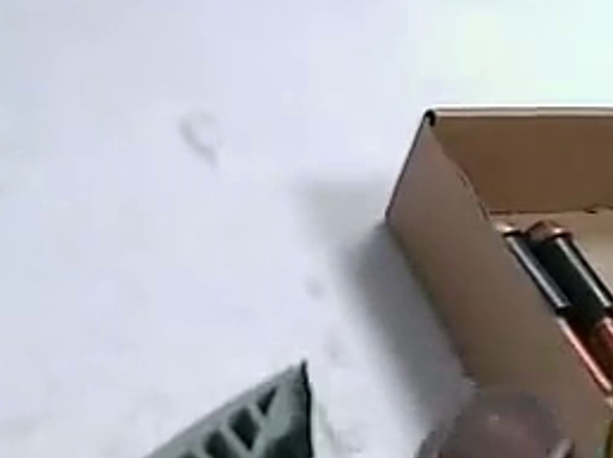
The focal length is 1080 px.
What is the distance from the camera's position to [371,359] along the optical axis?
323mm

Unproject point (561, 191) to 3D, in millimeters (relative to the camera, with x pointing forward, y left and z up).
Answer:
(393, -94, 14)

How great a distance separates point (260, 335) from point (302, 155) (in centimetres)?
8.5

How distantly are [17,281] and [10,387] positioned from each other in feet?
0.118

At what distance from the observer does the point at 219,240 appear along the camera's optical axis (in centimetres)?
34.1

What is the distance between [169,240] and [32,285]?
0.045m

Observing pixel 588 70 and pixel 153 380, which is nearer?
pixel 153 380

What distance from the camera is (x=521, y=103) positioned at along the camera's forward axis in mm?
444

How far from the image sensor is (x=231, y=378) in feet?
1.003

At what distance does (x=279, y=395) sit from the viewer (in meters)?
0.124

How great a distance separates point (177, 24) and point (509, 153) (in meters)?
0.135

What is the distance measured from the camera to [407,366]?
1.064ft

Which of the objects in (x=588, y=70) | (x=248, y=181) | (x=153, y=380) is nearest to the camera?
(x=153, y=380)

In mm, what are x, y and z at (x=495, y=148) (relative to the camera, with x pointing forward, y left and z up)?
(363, -64, 27)

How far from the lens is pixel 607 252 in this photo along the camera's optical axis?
0.390m

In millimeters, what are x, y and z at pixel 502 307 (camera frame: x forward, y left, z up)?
(306, -56, -22)

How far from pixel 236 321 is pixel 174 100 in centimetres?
9.6

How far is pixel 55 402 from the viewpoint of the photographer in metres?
0.286

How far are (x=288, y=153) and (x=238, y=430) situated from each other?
0.264 metres

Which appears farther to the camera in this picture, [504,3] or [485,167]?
[504,3]

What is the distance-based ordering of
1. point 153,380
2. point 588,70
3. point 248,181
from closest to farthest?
point 153,380 → point 248,181 → point 588,70

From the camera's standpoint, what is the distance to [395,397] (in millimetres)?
316

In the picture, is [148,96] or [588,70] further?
[588,70]
